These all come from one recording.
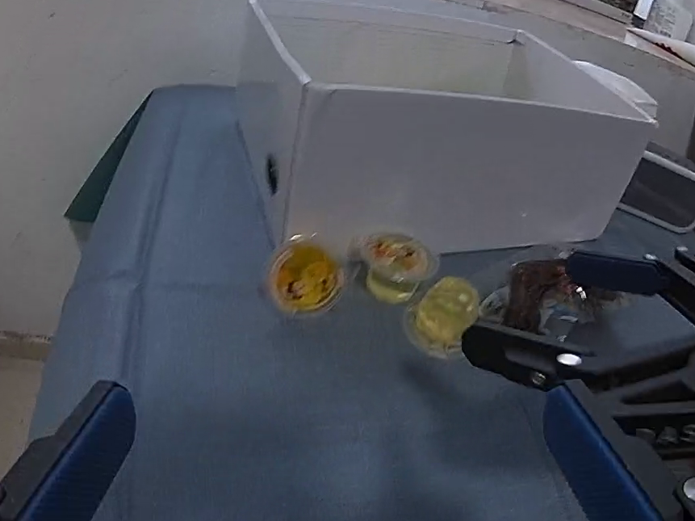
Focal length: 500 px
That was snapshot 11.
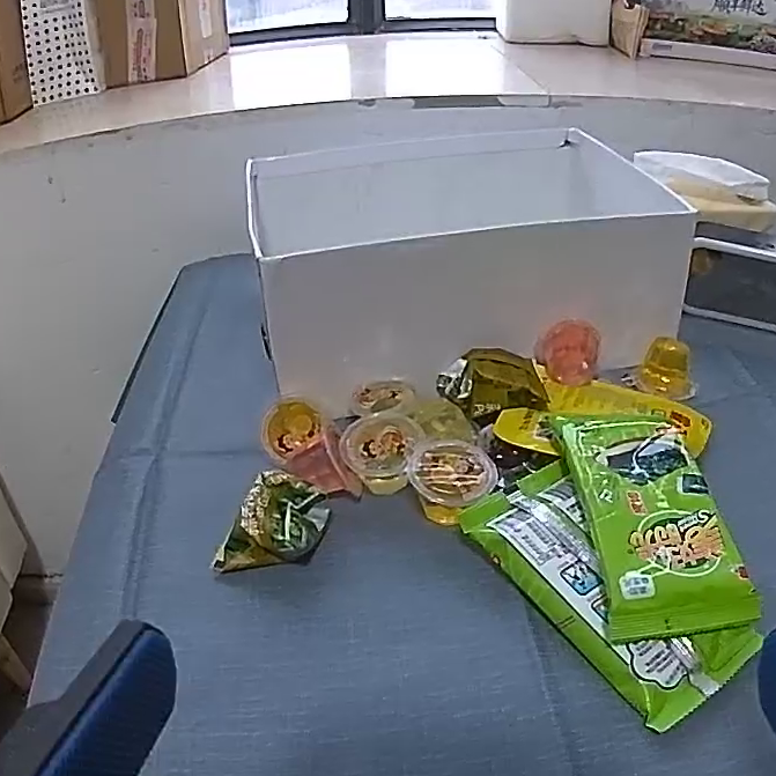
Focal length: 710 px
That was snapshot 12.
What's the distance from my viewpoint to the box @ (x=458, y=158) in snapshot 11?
28.8 centimeters.
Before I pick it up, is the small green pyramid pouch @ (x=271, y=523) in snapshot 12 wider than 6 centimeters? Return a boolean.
False
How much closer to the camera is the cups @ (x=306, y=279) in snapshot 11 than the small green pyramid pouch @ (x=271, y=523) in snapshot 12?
7.5 centimeters.
